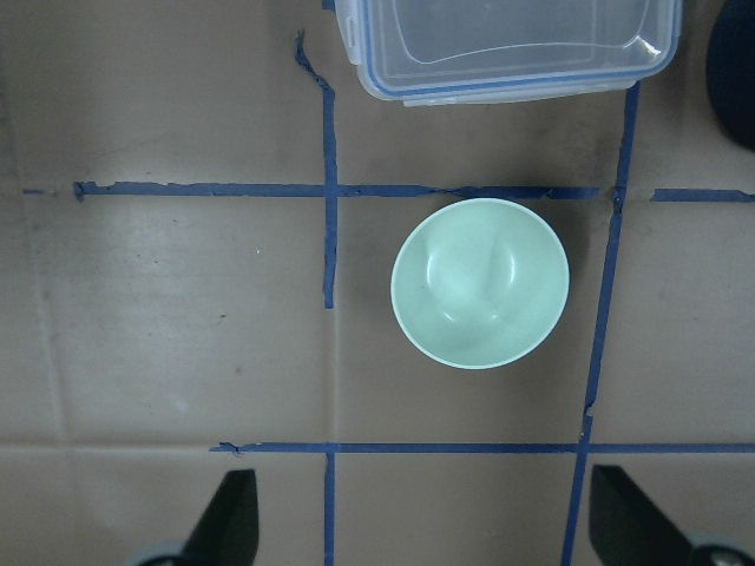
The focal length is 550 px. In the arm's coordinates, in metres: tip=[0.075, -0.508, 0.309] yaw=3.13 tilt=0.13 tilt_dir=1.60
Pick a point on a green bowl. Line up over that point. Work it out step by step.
Green bowl: at (480, 271)
Spot straight below the gripper: (394, 286)
Offset right in the image ~ 0.074 m
Offset up in the image ~ -0.001 m
Image right, in the arm's axes = (cos(yaw), sin(yaw)) = (cos(3.13), sin(3.13)) = (-1.000, 0.012)
Image up, in the arm's axes = (-sin(yaw), cos(yaw)) = (-0.012, -1.000)
Move = offset right * image right + offset up * image up = 0.074 * (-1.000, 0.012) + (-0.001) * (-0.012, -1.000) = (-0.074, 0.002) m
Goal = tip + move = (0.075, -0.508) + (-0.074, 0.002) = (0.001, -0.506) m
Length of the move = sqrt((-0.074)**2 + 0.002**2) = 0.074 m
Lined up to begin with (within 0.02 m)? 0.074 >= 0.02, so no
